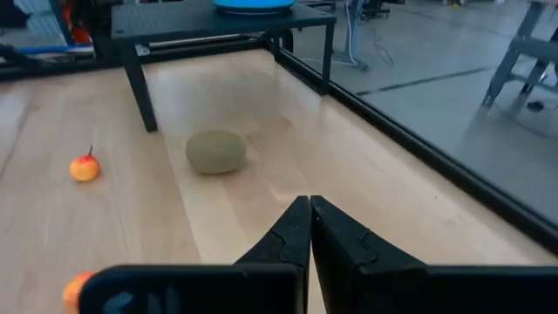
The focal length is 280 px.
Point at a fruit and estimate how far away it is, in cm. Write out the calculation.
Pixel: (84, 166)
Edges: (79, 157), (94, 177)
Span in pixels = sqrt((94 - 79)**2 + (177 - 157)**2) = 25 px
Real span ~ 3.0 cm
Distance from the camera = focal length * real span / span in pixels = 280 * 3.0 / 25 = 33.6 cm
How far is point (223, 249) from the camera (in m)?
0.262
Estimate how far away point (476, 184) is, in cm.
31.8
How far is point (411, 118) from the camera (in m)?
2.230
